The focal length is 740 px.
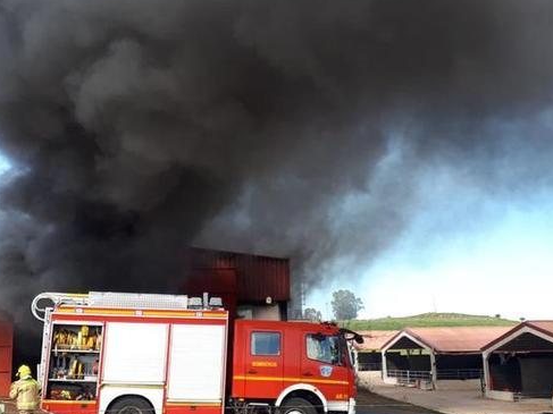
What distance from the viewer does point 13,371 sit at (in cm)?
2167

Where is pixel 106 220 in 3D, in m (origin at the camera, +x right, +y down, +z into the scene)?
(-4.57, 0.37, 19.63)

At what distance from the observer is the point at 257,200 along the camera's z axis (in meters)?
21.7

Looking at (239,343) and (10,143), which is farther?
(10,143)

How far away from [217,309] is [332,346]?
220 cm

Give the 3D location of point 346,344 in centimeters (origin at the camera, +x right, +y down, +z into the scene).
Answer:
(130, 254, 1370)

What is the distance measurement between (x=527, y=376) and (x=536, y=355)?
193 inches

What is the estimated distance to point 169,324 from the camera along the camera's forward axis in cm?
1278

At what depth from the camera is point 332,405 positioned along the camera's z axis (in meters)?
13.1

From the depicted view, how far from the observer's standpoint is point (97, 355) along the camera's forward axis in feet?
41.4

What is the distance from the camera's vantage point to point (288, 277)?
77.3 ft

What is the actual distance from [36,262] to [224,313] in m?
7.52

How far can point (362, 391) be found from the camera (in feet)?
106

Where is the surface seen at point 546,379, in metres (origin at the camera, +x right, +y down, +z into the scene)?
(10.90, 6.96, 30.13)

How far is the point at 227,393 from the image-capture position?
12967 millimetres

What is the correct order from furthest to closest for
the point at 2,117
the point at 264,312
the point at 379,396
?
1. the point at 379,396
2. the point at 264,312
3. the point at 2,117

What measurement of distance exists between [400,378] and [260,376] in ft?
100

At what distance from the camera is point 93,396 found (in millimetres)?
12447

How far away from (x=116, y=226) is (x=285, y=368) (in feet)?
27.4

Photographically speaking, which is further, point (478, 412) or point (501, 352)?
point (501, 352)

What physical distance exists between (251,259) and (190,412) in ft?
34.6

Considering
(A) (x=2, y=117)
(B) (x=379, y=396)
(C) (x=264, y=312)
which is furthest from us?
(B) (x=379, y=396)
